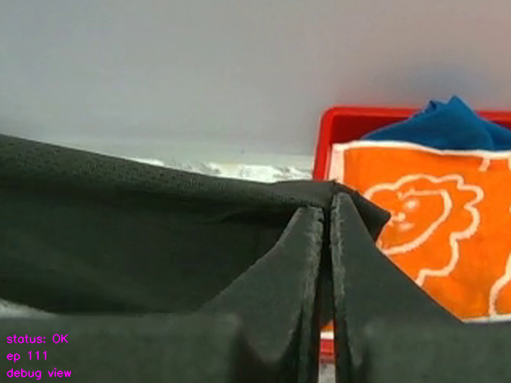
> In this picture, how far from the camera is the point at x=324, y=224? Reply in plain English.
It's 12.5 cm away.
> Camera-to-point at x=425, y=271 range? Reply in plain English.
About 58.0 cm.
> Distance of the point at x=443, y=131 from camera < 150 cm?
Yes
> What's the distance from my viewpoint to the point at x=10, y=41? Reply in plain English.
I'd say 76.5 cm.
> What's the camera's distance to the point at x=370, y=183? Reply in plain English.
Roughly 69.1 cm.
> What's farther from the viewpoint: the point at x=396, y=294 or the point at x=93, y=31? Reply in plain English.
That's the point at x=93, y=31.
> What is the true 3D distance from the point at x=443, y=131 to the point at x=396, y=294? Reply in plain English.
Looks like 61.7 cm.
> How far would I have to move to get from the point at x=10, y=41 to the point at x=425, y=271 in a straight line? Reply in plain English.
Looks like 53.6 cm.
